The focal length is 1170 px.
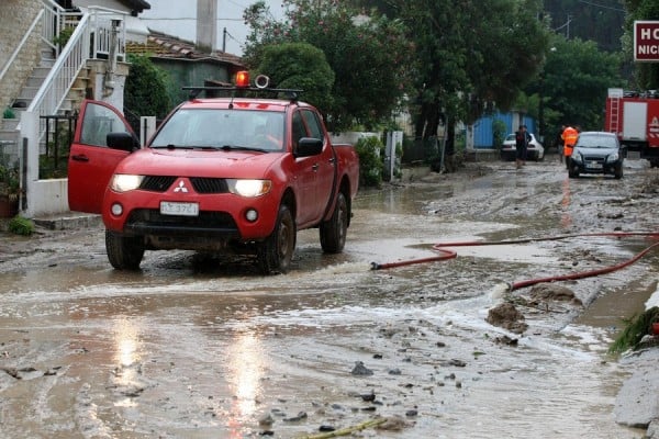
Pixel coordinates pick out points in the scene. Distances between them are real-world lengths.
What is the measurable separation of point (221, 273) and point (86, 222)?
18.0 feet

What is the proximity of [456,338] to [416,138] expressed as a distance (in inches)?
1197

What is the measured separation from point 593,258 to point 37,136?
7789 mm

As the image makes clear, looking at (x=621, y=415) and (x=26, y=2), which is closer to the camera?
(x=621, y=415)

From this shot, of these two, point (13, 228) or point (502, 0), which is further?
point (502, 0)

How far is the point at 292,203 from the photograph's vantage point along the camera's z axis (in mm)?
11836

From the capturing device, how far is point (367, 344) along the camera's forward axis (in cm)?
799

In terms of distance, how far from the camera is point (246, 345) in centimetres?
780

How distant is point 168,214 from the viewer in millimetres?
11016

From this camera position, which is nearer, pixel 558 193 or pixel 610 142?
pixel 558 193

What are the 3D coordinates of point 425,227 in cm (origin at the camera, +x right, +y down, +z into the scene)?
(145, 12, 1761)

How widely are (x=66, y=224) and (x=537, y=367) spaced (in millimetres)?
9988

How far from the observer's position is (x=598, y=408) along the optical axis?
643 centimetres

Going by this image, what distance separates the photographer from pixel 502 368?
7414 mm

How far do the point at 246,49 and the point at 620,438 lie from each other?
80.8 ft

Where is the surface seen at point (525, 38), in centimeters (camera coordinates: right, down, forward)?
(667, -615, 3975)

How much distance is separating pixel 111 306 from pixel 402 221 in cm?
998

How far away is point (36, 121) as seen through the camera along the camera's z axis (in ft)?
52.2

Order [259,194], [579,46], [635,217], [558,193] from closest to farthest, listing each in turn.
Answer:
1. [259,194]
2. [635,217]
3. [558,193]
4. [579,46]

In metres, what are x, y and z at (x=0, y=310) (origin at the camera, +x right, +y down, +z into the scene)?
(-2.55, 0.70, 9.06)

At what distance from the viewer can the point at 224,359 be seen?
7293 millimetres

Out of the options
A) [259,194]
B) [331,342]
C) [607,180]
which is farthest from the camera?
[607,180]

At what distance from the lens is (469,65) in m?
39.1
